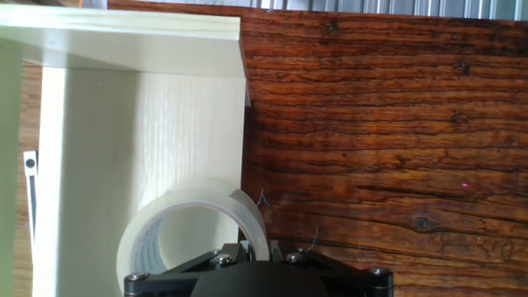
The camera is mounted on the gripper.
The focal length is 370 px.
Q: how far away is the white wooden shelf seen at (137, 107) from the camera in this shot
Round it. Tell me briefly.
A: It's roughly 31 cm from the lens.
